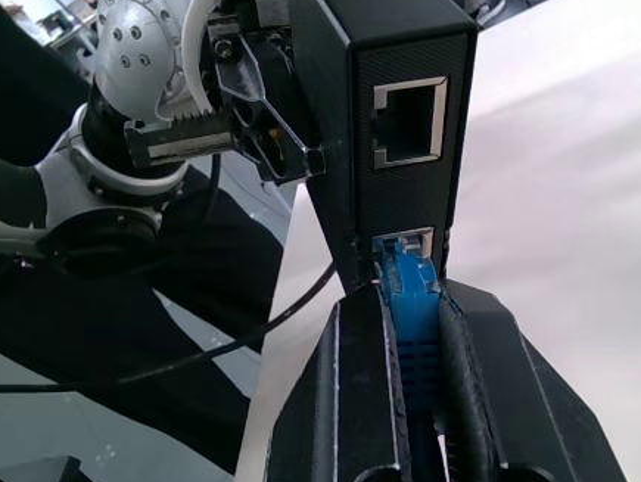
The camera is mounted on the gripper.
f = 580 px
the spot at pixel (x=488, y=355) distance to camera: 68 millimeters.
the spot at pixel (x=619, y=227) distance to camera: 273 millimeters.
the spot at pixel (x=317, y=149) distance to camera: 113 millimeters.
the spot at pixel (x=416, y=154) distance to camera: 94 millimeters.
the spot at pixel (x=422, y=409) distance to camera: 82 millimeters.
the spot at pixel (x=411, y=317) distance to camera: 85 millimeters.
